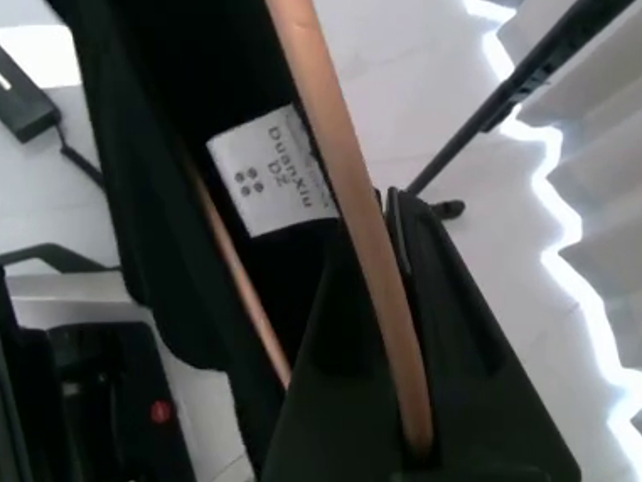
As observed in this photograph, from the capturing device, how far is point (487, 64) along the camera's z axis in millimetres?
1353

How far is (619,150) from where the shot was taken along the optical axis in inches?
41.92

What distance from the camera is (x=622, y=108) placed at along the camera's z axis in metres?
1.052

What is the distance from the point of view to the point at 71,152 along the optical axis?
3.564ft

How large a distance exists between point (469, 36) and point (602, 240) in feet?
2.001

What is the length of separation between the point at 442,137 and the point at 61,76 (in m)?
0.841

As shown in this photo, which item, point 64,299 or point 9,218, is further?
point 9,218

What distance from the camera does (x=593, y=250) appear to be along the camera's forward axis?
1179 mm

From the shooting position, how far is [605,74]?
3.545 ft

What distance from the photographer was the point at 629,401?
1143 mm

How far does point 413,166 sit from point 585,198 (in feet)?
1.280

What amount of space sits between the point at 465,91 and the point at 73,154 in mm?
902

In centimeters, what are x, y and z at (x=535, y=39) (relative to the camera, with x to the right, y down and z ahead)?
(49.3, -46.3, 121.6)

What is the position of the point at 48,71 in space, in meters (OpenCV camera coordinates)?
(-0.557, -0.347, 1.117)

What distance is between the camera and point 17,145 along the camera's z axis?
1.092 metres

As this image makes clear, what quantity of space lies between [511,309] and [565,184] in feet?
1.026

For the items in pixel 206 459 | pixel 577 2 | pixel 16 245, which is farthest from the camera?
pixel 16 245

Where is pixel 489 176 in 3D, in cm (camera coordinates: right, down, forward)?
(40.1, -15.5, 127.6)

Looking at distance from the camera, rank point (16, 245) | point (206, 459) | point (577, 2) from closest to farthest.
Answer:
point (577, 2) → point (206, 459) → point (16, 245)

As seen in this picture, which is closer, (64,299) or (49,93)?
(64,299)

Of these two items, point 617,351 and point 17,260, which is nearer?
point 17,260

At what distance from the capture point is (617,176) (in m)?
1.094

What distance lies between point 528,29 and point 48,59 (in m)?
1.059
